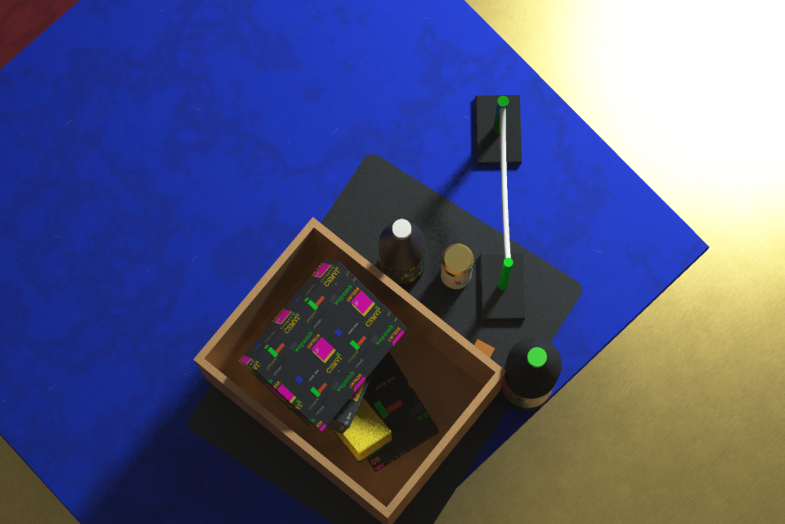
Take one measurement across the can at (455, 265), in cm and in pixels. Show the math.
True size ≈ 5.0 cm
Edges: (442, 265), (472, 267)
Size in the image = sqrt((472 - 442)^2 + (267 - 265)^2) = 30 px
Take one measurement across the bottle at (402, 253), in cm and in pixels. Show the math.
True size ≈ 7.3 cm
Edges: (379, 253), (424, 253)
Size in the image = 424 - 379 = 45 px
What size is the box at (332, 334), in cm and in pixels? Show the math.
True size ≈ 22.3 cm
Edges: (278, 398), (369, 291)
Size in the image = sqrt((369 - 278)^2 + (398 - 291)^2) = 140 px
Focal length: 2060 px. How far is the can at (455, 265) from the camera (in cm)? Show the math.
Depth = focal length * true size / size in the image = 2060 * 5.0 / 30 = 343.3 cm
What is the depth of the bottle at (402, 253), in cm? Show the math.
Depth = focal length * true size / size in the image = 2060 * 7.3 / 45 = 334.2 cm
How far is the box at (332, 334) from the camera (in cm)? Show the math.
Depth = focal length * true size / size in the image = 2060 * 22.3 / 140 = 328.1 cm
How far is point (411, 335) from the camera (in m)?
3.517
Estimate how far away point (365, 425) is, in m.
3.395
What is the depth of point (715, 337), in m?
4.330
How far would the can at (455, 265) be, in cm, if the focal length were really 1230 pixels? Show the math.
Depth = focal length * true size / size in the image = 1230 * 5.0 / 30 = 205.0 cm
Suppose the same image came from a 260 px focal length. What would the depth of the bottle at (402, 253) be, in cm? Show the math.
Depth = focal length * true size / size in the image = 260 * 7.3 / 45 = 42.2 cm
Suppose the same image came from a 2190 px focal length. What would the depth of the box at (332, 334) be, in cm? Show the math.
Depth = focal length * true size / size in the image = 2190 * 22.3 / 140 = 348.8 cm
